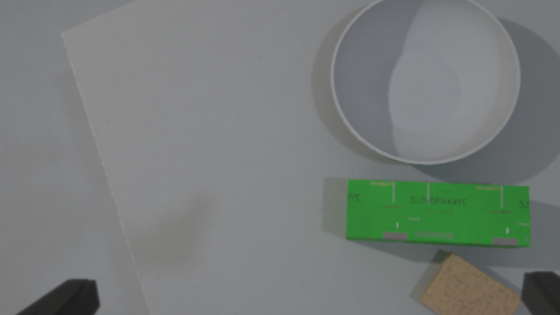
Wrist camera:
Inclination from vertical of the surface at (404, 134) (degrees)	64 degrees
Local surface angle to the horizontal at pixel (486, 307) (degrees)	0 degrees
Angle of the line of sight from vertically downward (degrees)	15 degrees
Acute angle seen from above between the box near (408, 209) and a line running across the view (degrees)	4 degrees
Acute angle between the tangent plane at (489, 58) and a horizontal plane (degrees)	47 degrees
